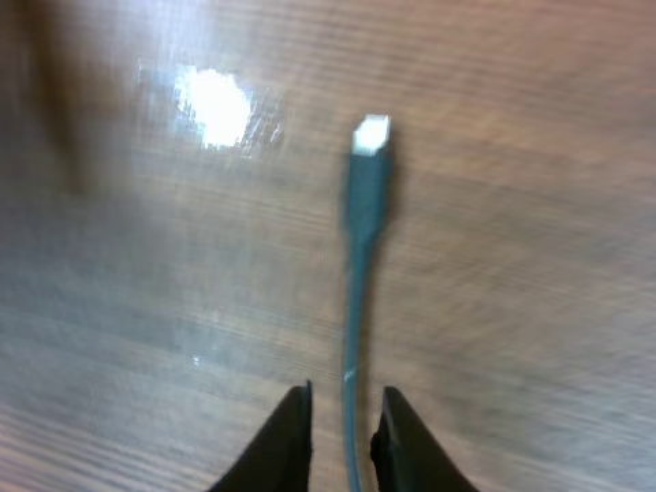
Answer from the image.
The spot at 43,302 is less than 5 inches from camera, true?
nope
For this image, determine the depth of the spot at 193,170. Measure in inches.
5.5 inches
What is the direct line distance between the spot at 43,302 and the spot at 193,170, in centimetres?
8.6 centimetres
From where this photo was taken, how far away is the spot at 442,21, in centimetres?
11.2 centimetres
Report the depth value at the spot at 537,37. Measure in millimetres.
107 millimetres
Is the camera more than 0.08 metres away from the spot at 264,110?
yep
